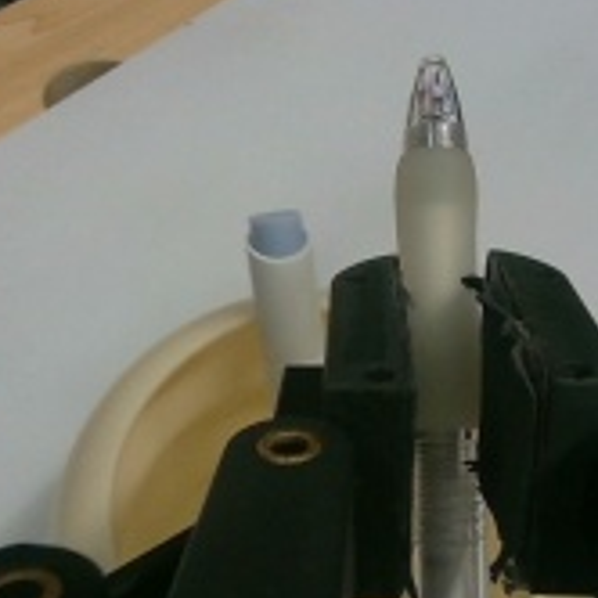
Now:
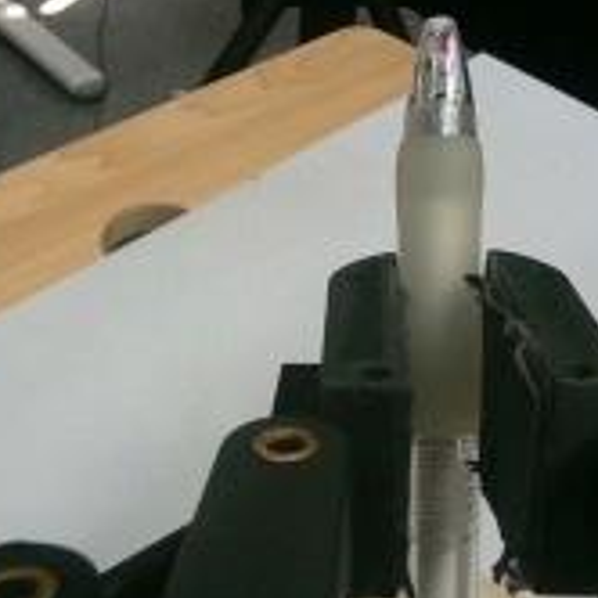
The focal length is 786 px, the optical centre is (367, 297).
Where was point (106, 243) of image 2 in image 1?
[47, 101]
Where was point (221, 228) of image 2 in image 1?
[160, 73]
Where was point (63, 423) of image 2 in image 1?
[26, 262]
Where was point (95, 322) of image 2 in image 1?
[45, 170]
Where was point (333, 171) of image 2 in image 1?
[267, 10]
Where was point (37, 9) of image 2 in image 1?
out of view
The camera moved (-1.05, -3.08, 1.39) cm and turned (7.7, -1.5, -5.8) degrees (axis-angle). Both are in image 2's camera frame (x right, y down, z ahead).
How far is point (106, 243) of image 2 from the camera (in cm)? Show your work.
In image 1: (47, 101)
Lens distortion: small
Without the rotation = (47, 101) rotated by (-7.7, 1.5, 5.8) degrees = (94, 182)
Parallax in y = 182 - 243 = -61 px
Pixels from centre = 182 - 297 = -115 px
Depth = (focal length * move down - pixels from centre * move ahead) / parallax = (786 * (-3.08) - (-115) * 1.39) / (-61) = (-2420.88 - (-159.85)) / (-61) = -2261.03 / (-61) = 37.1 cm
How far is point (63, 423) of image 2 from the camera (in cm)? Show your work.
In image 1: (26, 262)
Lens distortion: small
Without the rotation = (26, 262) rotated by (-7.7, 1.5, 5.8) degrees = (50, 334)
Parallax in y = 334 - 423 = -89 px
Pixels from centre = 334 - 297 = 37 px
Depth = (focal length * move down - pixels from centre * move ahead) / parallax = (786 * (-3.08) - 37 * 1.39) / (-89) = (-2420.88 - 51.43) / (-89) = -2472.31 / (-89) = 27.8 cm
